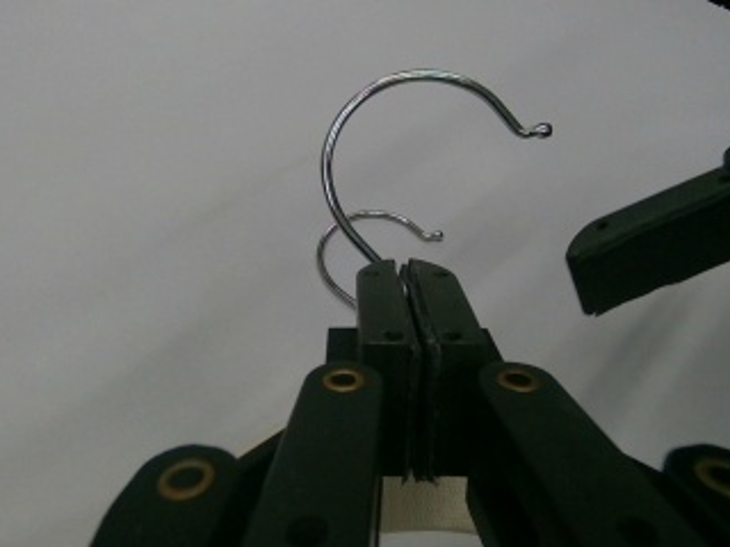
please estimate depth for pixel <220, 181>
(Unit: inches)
That's 8.3in.

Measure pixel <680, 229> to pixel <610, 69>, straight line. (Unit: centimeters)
About 21.5cm.

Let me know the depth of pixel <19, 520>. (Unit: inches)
Depth: 5.3in.

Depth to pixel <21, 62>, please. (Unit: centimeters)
It's 24.1cm away.

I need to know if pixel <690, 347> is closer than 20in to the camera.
yes

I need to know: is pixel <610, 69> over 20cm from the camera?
yes

